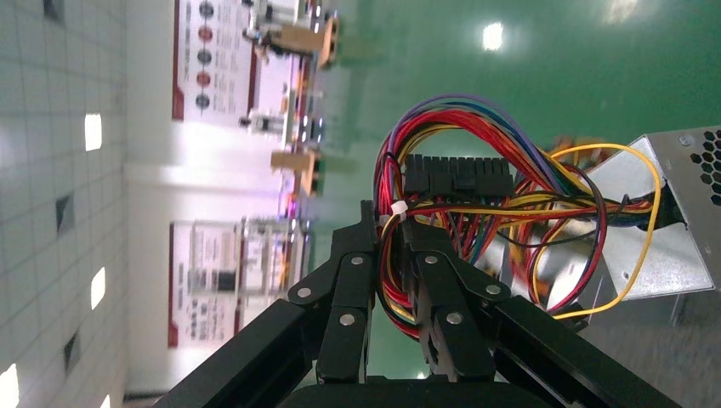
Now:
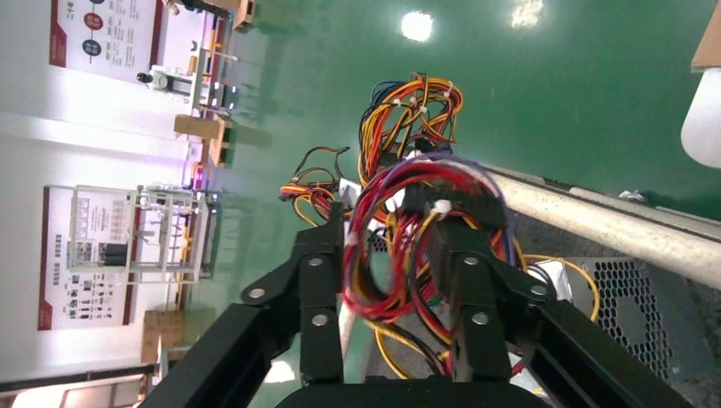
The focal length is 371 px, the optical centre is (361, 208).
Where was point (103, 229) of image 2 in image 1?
[215, 258]
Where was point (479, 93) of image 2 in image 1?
[586, 105]
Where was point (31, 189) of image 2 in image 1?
[160, 227]
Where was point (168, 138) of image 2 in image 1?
[265, 173]
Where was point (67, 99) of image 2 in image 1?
[184, 147]
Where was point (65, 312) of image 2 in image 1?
[188, 333]
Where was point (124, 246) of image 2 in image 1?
[233, 273]
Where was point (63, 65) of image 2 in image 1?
[182, 118]
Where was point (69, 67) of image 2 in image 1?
[186, 120]
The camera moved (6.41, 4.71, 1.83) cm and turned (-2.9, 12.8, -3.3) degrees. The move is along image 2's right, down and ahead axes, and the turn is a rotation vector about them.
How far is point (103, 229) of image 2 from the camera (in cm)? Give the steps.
In image 1: (215, 258)
Lens distortion: small
With the camera's turn undone = (215, 258) rotated by (2.9, -12.8, 3.3) degrees = (107, 232)
Parallax in x = 107 - 103 = 4 px, too small to triangulate
Depth ≈ 527.6 cm
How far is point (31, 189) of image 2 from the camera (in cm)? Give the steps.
In image 1: (160, 227)
Lens distortion: small
With the camera's turn undone = (160, 227) rotated by (2.9, -12.8, 3.3) degrees = (35, 194)
Parallax in y = 194 - 189 = 5 px, too small to triangulate
Depth ≈ 492.9 cm
